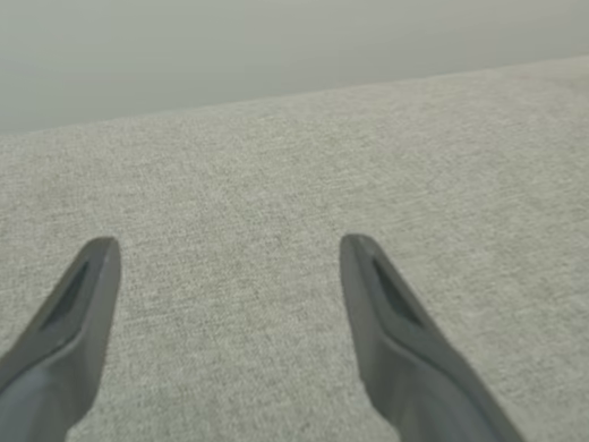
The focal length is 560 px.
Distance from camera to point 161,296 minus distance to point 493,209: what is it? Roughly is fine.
-5cm.
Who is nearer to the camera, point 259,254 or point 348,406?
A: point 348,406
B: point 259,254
A
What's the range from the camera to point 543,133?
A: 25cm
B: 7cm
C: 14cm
A
